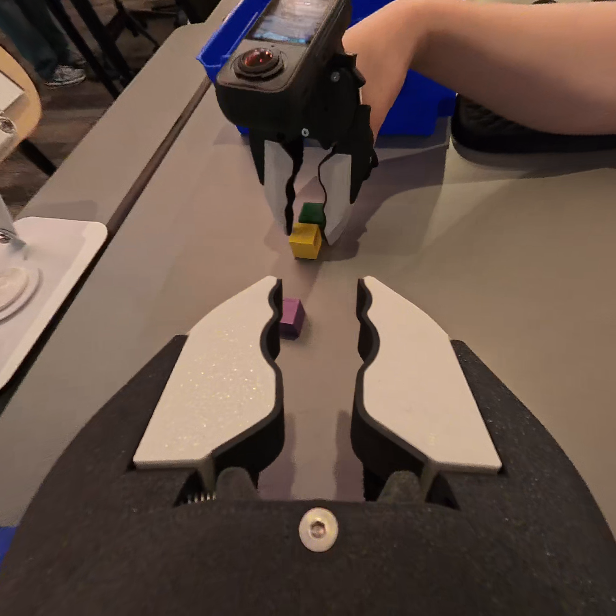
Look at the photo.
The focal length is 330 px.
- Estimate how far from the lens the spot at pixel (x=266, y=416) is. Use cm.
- Looks like 7.2 centimeters.
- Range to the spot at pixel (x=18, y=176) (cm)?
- Looks like 191.4 centimeters.
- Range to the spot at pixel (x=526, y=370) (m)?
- That's 0.244 meters.
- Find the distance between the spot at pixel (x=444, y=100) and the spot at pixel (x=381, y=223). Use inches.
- Roughly 6.1 inches in a straight line.
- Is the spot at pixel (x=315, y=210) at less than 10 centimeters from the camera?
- Nope
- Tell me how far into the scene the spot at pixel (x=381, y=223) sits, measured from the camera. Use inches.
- That's 13.4 inches.
